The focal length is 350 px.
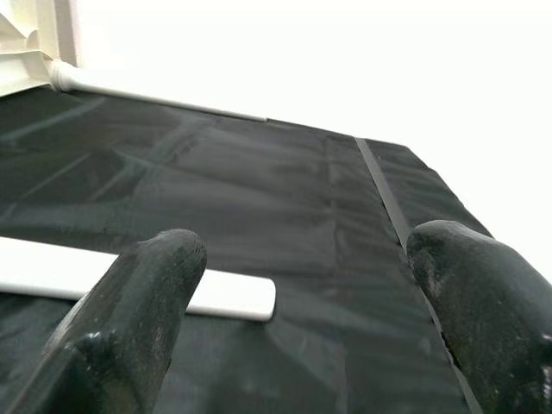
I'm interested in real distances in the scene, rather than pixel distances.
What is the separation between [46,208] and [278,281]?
179 mm

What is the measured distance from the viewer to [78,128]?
419 millimetres

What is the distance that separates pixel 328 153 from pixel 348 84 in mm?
171

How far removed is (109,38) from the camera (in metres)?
0.646

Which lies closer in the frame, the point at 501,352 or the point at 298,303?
the point at 501,352

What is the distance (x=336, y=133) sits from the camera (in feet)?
2.117

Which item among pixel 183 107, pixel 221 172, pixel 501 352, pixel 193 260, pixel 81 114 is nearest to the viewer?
pixel 501 352

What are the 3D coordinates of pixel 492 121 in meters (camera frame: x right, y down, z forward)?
(0.385, -0.134, 0.618)

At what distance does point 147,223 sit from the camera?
0.264m

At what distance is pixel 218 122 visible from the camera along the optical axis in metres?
0.571

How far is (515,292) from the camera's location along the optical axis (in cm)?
6.2

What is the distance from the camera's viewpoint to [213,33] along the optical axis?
612 millimetres

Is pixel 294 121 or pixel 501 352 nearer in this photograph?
pixel 501 352

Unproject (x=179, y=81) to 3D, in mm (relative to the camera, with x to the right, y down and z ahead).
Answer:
(-184, -217, 656)

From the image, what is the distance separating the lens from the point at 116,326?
2.26 inches

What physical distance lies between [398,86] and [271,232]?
45.4 cm

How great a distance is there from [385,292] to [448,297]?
17.2 cm

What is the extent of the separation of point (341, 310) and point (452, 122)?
1.751 ft

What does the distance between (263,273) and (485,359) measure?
0.586 feet

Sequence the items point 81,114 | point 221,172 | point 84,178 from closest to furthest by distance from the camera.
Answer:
point 84,178
point 221,172
point 81,114

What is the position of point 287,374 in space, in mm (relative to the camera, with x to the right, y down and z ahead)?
(5, 90, 173)

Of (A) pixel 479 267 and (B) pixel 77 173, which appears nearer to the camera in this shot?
(A) pixel 479 267

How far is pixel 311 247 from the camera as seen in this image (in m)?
0.280
